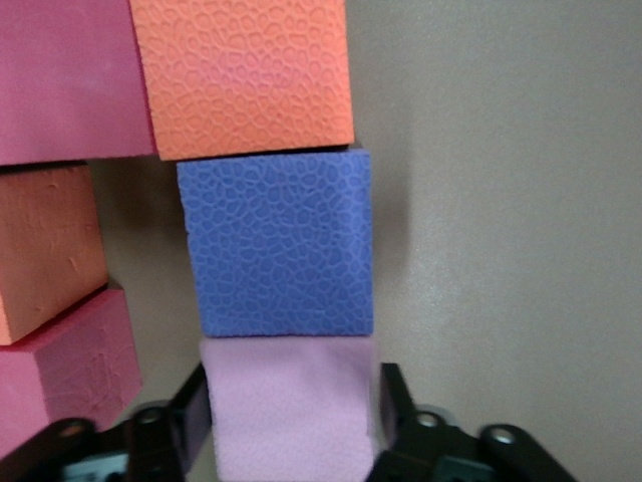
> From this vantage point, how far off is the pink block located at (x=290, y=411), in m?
That's 0.135 meters.
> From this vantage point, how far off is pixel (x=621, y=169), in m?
That's 0.165 meters.
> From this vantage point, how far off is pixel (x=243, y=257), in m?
That's 0.123 meters.
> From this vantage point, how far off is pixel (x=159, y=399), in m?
That's 0.213 meters.
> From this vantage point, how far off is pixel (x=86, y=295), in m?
That's 0.186 meters.
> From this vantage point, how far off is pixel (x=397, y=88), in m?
That's 0.163 meters.
